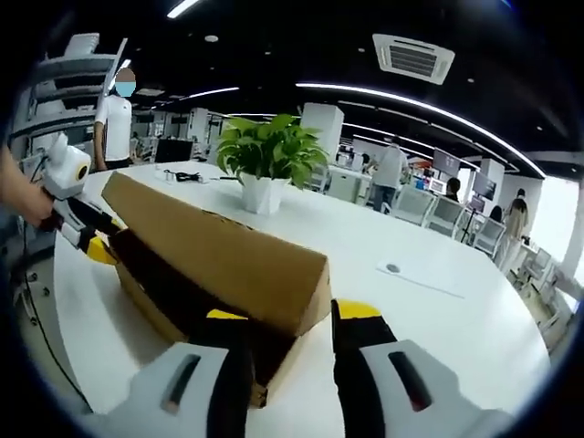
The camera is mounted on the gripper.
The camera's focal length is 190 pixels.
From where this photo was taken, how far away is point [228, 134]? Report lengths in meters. approx. 0.52 metres
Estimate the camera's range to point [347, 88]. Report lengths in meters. approx. 3.22 metres
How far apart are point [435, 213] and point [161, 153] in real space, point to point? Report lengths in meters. approx. 3.68 metres
